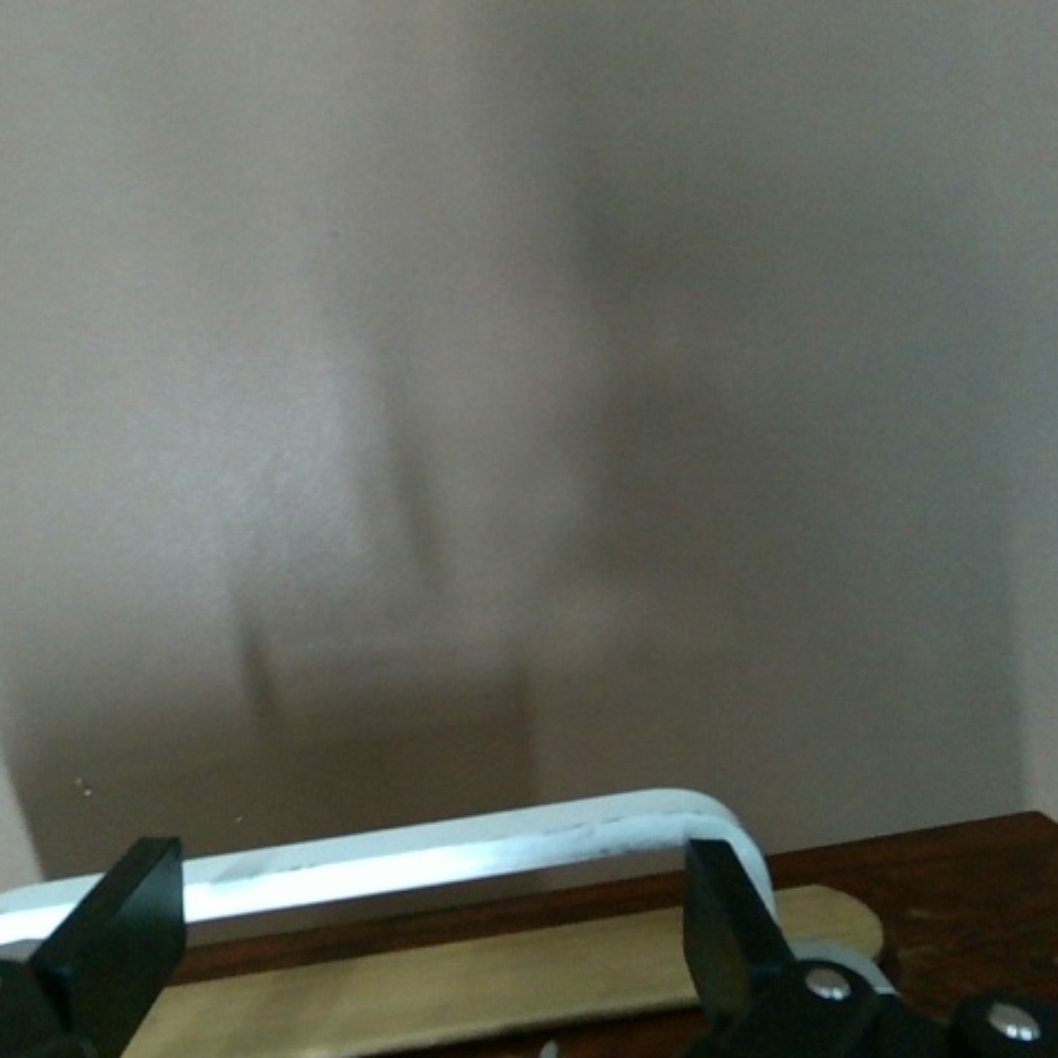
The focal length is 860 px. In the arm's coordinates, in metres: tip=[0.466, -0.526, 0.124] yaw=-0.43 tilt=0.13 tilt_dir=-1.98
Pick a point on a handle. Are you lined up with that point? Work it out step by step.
Handle: at (441, 856)
Spot straight below the gripper: (436, 861)
Error right in the picture ≈ 0.002 m
Error up in the picture ≈ 0.003 m
Picture right, in the arm's axes = (cos(yaw), sin(yaw)) = (cos(-0.43), sin(-0.43)) = (0.909, -0.417)
Picture up, in the arm's axes = (-sin(yaw), cos(yaw)) = (0.417, 0.909)
Move = error right × picture right + error up × picture up = 0.002 × (0.909, -0.417) + 0.003 × (0.417, 0.909) = (0.003, 0.002) m
Target = tip + move = (0.466, -0.526) + (0.003, 0.002) = (0.469, -0.524) m
Distance to move = √(0.003² + 0.002²) = 0.004 m
Lined up (within 0.02 m)? 0.004 < 0.02, so yes
